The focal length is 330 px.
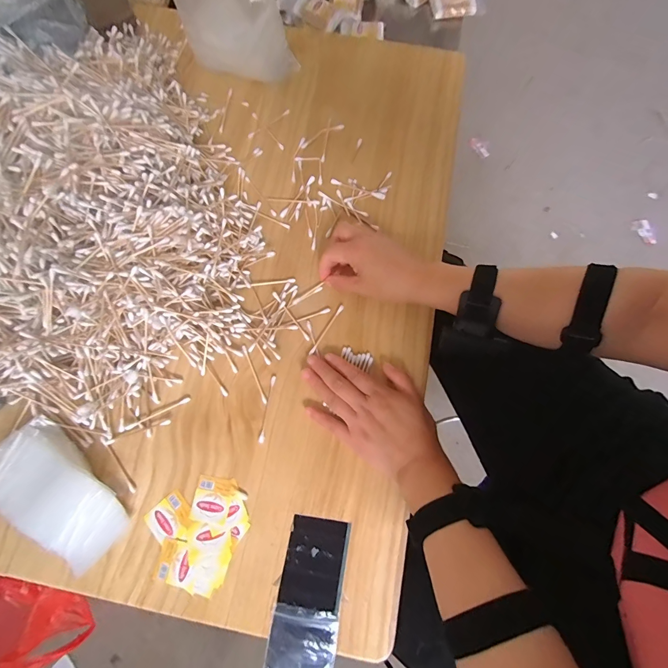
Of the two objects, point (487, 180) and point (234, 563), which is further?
point (487, 180)

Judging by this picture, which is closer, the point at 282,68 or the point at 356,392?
the point at 356,392

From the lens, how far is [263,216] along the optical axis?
0.43 m

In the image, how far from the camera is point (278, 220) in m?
0.43

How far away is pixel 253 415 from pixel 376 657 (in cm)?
26.0

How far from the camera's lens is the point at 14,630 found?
0.65 meters

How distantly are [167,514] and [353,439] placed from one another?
20.9 cm

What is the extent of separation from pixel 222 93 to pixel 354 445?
0.52 metres

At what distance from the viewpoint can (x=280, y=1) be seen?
551mm

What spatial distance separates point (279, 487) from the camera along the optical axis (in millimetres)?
354

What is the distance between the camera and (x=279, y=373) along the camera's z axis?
38.5 cm

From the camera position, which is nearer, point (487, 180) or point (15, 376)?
point (15, 376)

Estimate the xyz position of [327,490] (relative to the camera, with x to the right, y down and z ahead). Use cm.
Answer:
(-0.7, 16.8, 35.8)

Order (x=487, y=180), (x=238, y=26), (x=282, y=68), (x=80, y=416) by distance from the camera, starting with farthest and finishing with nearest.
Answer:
(x=487, y=180) > (x=282, y=68) > (x=238, y=26) > (x=80, y=416)

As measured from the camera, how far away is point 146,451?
36.1 centimetres

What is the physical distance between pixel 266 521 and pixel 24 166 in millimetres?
431

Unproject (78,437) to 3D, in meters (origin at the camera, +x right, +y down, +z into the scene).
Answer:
(-0.279, 0.113, 0.364)

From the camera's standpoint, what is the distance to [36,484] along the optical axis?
13.12 inches

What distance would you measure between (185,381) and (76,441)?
12.9 centimetres

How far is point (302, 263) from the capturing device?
419 millimetres

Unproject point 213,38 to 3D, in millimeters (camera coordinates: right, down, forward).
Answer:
(-160, -393, 443)

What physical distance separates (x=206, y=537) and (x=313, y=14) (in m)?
0.78

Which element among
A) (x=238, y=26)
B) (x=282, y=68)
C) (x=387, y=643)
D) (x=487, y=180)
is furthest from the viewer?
(x=487, y=180)
